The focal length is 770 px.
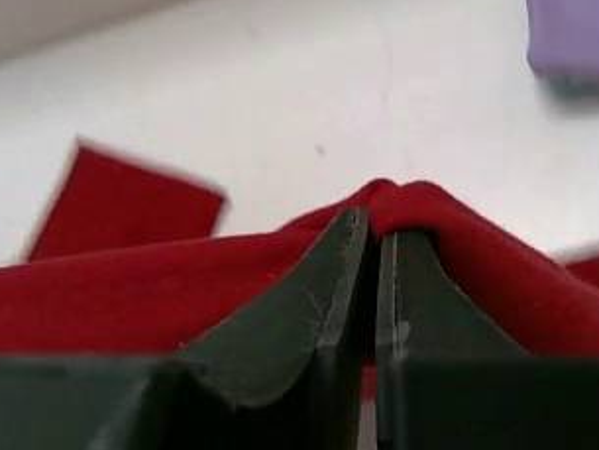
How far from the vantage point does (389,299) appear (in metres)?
0.102

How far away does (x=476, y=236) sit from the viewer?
0.148 meters

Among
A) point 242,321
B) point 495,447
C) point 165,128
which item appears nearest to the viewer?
point 495,447

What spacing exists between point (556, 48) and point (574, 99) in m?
0.046

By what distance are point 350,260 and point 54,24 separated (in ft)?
2.464

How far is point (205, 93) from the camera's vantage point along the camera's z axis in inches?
28.90

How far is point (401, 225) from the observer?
5.55 inches

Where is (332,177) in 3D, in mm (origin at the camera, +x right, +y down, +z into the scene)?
(29, -40, 644)

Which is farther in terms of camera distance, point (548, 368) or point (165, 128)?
point (165, 128)

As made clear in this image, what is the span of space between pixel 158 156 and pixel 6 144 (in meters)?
0.186

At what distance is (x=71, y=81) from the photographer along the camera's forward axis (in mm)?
810

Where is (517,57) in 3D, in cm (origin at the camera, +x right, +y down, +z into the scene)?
(18.0, -13.8, 61.2)

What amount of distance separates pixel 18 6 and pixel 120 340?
2.227 ft

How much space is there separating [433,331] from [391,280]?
0.020m

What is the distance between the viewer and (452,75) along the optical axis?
0.631 meters

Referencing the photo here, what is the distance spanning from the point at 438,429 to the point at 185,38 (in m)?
0.769

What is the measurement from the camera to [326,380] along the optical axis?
8.3cm

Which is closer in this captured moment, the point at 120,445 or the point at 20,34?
the point at 120,445

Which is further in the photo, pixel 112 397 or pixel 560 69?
pixel 560 69

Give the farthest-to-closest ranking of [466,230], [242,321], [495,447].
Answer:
[466,230], [242,321], [495,447]

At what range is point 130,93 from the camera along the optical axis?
771 millimetres

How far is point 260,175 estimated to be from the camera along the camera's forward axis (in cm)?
67.5

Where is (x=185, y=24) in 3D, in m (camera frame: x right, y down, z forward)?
(-0.113, -0.201, 0.777)
